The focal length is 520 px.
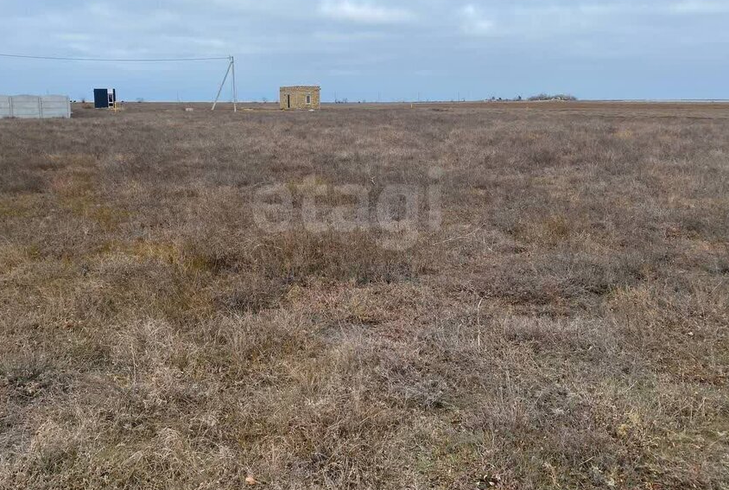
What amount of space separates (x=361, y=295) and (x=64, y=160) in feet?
32.5

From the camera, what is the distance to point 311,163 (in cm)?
1151

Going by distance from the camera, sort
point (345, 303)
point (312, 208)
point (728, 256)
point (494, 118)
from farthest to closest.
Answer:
point (494, 118), point (312, 208), point (728, 256), point (345, 303)

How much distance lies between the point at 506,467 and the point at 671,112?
1991 inches

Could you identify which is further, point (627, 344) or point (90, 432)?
point (627, 344)

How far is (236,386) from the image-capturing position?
3.10m

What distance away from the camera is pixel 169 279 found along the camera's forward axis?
15.5 feet

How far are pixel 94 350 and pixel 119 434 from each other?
103 centimetres

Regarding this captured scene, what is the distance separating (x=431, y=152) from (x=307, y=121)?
1426 centimetres

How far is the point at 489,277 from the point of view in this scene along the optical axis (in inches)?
196

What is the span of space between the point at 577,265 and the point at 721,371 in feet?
6.87

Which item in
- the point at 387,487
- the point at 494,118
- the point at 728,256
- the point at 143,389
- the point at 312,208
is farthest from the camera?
the point at 494,118

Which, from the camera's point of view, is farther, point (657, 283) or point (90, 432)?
point (657, 283)

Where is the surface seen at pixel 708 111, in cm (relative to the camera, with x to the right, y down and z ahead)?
(3274, -1276, 5019)

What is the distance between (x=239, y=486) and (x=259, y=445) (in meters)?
0.26

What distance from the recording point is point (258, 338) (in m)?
3.60

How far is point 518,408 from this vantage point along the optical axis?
2760 mm

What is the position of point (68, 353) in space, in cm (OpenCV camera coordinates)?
(-196, 72, 338)

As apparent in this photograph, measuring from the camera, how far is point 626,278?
4.99m

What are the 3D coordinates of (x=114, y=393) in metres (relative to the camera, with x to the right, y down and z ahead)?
(-1.43, 0.85, 2.91)

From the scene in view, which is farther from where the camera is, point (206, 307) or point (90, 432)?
point (206, 307)

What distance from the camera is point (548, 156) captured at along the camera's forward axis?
1269 cm

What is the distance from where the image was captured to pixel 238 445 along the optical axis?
257 centimetres
